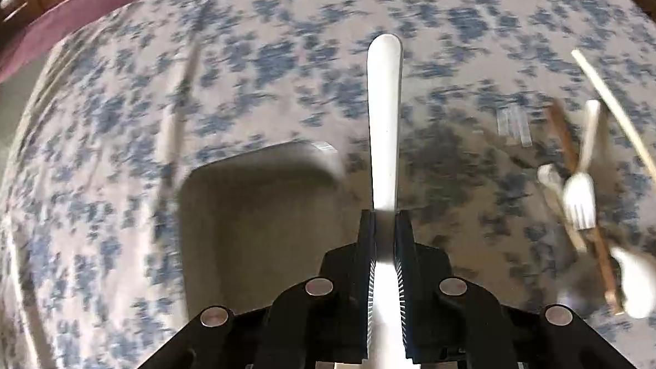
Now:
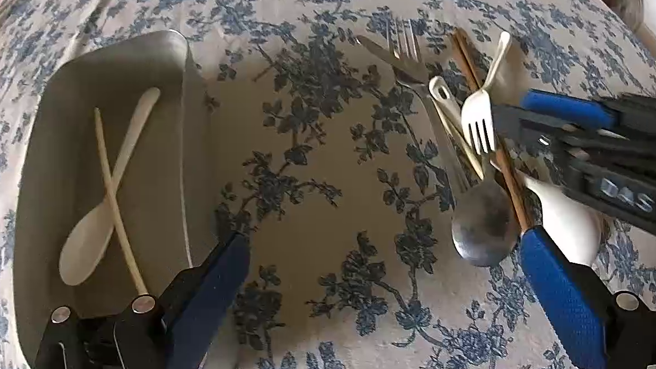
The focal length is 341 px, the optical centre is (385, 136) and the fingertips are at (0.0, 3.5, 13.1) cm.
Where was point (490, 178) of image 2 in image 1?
[585, 250]
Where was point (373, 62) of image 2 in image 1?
[489, 146]
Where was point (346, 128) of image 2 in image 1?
[475, 216]
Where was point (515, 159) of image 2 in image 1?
[603, 229]
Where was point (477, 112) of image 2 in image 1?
[579, 192]
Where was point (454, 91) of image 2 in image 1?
[557, 169]
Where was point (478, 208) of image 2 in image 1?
[576, 276]
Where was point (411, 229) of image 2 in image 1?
[533, 296]
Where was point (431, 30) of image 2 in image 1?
[531, 103]
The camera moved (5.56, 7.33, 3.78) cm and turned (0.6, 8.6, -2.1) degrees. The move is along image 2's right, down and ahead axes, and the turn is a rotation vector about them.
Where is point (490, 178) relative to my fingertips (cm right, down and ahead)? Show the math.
Same point in image 1: (585, 250)
Lens distortion: too large to triangulate
Depth by eye ~ 21.5 cm
Right of the camera ~ 6.8 cm
Down from the camera ~ 2.7 cm
From the fingertips = (right, down, depth) - fingertips = (6.8, 2.7, 21.5) - (0.0, 3.5, 13.1) = (6.8, -0.8, 8.4) cm
Would closing now pinch that exact spot? no
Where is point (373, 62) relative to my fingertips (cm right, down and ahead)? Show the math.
Same point in image 1: (489, 146)
Lens distortion: small
Without the rotation = (489, 146) rotated by (-0.6, -8.6, 2.1) degrees = (435, 152)
Disparity in y = 152 - 62 = 90 px
Pixels from centre = 152 - 136 = 16 px
Depth = (focal length * move down - pixels from centre * move ahead) / disparity = (341 * 7.33 - 16 * 3.78) / 90 = (2499.53 - 60.48) / 90 = 2439.05 / 90 = 27.1 cm
Right of the camera = (x - centre x) * depth / focal length = (373 - 385) * 27.1 / 341 = -1.0 cm
Down from the camera = (y - centre y) * depth / focal length = (62 - 136) * 27.1 / 341 = -5.9 cm
From the fingertips = (right, down, depth) - fingertips = (-1.0, -5.9, 27.1) - (0.0, 3.5, 13.1) = (-1.0, -9.4, 14.0) cm
Would closing now pinch that exact spot? no
